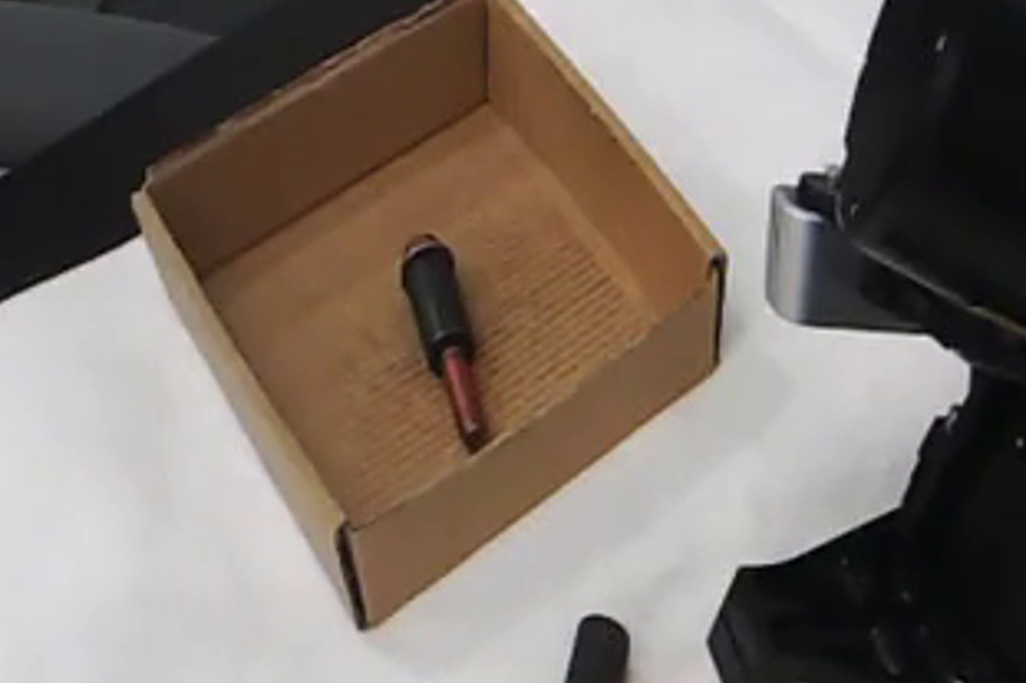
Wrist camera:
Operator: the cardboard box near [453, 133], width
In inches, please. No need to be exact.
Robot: ~6 in.
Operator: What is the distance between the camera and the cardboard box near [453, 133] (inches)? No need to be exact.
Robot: ~22 in.
